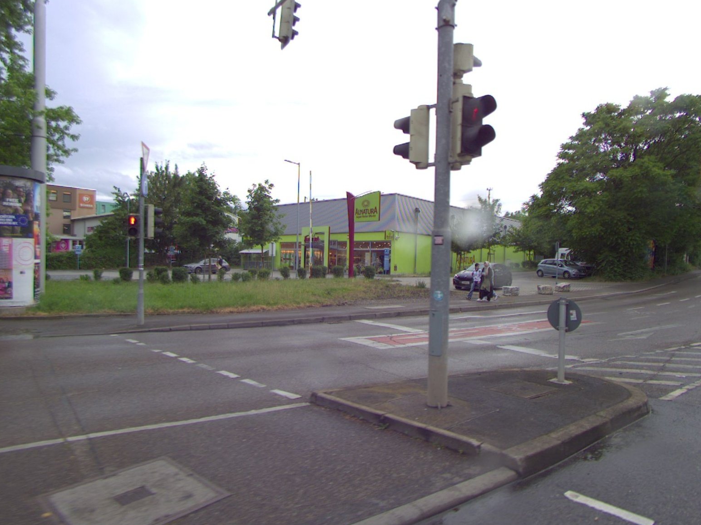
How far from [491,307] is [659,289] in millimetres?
14038

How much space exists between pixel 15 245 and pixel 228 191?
45.3 feet

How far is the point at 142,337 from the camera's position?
31.3ft

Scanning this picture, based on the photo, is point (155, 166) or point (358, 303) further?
point (155, 166)

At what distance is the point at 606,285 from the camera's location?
27.4 m

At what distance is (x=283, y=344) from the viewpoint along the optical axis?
9077 mm

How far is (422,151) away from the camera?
478 centimetres

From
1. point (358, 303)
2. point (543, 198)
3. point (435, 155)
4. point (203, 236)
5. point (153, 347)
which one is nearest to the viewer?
point (435, 155)

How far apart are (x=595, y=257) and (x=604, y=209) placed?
197 inches

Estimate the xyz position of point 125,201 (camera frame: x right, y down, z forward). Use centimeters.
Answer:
(-2679, -692, 5201)

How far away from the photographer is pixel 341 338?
9.80 meters

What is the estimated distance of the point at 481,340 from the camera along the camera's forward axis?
33.1 feet

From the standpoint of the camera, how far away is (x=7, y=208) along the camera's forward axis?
40.2ft

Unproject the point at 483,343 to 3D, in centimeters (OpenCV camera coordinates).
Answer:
(282, 166, 965)

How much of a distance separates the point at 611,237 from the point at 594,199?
3838 mm

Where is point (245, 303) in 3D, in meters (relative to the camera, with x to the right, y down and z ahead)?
(-3.57, 1.32, 14.96)

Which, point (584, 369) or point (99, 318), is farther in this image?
point (99, 318)

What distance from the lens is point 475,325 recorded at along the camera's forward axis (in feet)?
41.1

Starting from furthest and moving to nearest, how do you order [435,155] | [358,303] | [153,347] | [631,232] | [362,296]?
1. [631,232]
2. [362,296]
3. [358,303]
4. [153,347]
5. [435,155]

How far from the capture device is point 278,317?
12977mm

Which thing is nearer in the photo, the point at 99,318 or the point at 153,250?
the point at 99,318

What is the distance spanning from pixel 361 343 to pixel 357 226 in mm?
36738

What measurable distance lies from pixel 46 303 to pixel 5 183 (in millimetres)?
3471
